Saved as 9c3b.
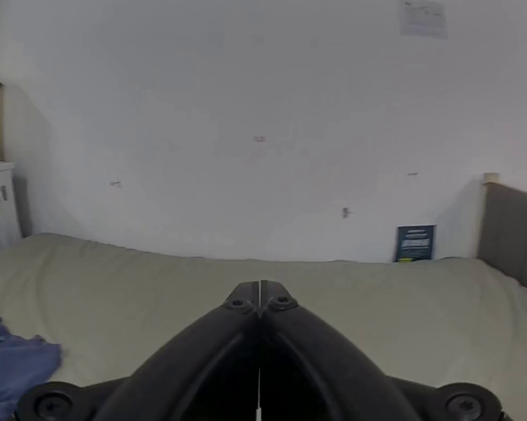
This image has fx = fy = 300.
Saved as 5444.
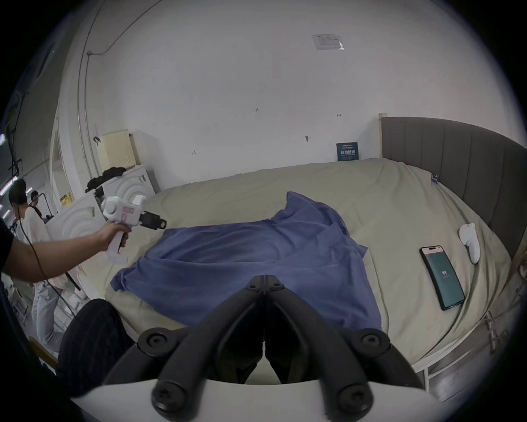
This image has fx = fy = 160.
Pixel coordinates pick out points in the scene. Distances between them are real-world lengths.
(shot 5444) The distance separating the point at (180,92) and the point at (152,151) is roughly seventy centimetres.
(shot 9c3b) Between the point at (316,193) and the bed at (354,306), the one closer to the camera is the bed at (354,306).
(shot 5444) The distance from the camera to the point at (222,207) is sixty-three centimetres.
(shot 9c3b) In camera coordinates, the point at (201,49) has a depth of one hundred four centimetres.
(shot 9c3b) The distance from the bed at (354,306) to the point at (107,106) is one hundred twenty-two centimetres.
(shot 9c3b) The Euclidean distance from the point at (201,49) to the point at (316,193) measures seventy-three centimetres.
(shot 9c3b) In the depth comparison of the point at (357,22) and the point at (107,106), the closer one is the point at (357,22).
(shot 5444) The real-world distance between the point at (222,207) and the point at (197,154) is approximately ninety-one centimetres.
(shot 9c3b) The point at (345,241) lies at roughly one hundred eighteen centimetres from the camera.
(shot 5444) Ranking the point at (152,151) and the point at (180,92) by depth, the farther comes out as the point at (152,151).
